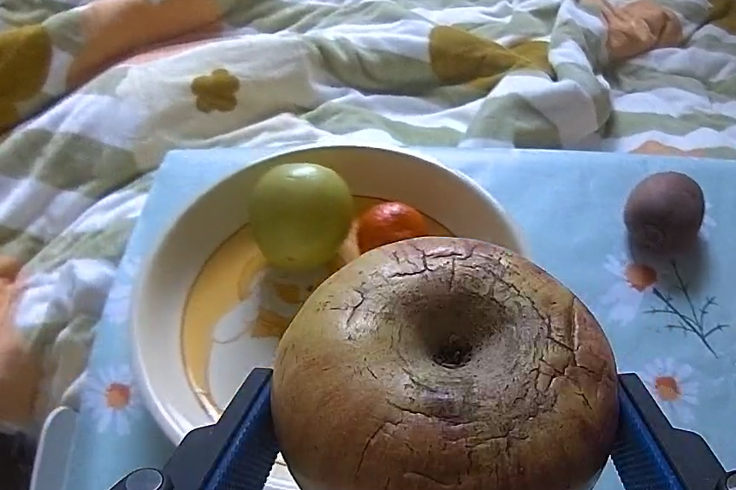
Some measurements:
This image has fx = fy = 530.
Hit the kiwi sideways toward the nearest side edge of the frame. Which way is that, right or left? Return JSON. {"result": "right"}
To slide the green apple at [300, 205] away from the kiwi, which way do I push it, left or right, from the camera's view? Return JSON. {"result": "left"}
